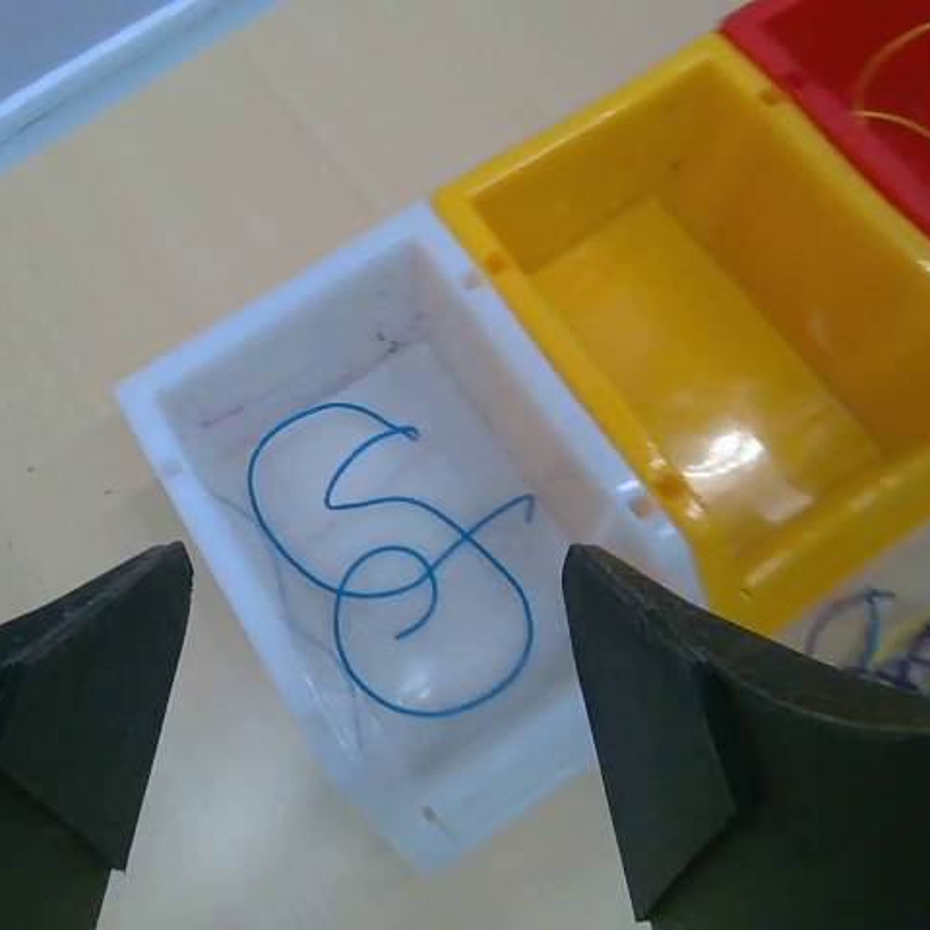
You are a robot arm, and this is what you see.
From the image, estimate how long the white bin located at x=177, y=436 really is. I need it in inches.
About 7.3 inches.
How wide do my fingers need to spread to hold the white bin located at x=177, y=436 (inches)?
About 4.7 inches.
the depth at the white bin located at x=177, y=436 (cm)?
About 25.2 centimeters.
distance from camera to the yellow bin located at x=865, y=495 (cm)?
About 24.5 centimeters.
